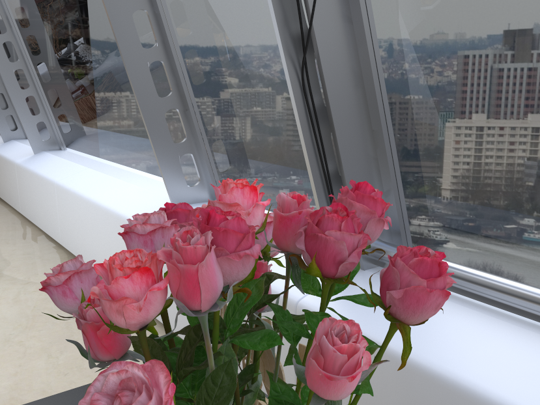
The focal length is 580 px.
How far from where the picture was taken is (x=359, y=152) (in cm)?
230

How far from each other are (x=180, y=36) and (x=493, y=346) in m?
2.40

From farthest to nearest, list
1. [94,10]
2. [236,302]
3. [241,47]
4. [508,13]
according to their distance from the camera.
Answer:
1. [94,10]
2. [241,47]
3. [508,13]
4. [236,302]

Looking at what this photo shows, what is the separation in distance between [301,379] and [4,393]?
294 centimetres

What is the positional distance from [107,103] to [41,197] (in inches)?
56.8

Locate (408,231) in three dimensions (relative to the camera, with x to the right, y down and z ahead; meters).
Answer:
(0.59, 0.12, 2.44)

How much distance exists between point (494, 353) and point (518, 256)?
0.41 metres

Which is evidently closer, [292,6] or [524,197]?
[524,197]

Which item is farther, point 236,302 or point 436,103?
point 436,103

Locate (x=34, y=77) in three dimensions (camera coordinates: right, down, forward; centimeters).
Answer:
(-255, -135, 628)

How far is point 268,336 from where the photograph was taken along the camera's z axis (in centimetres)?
48

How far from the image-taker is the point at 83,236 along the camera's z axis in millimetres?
4673

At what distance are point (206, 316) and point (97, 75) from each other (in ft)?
15.1

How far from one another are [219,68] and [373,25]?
1.20m

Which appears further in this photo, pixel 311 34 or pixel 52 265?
pixel 52 265

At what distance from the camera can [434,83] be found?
201cm

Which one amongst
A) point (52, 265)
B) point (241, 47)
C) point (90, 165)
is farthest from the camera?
point (90, 165)

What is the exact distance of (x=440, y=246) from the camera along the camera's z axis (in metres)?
2.32

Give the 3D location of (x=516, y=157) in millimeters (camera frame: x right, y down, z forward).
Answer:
(798, -147, 1868)

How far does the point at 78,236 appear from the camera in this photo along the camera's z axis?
15.7 feet

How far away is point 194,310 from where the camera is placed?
16.8 inches

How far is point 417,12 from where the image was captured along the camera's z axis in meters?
1.95

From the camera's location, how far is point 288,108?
277cm
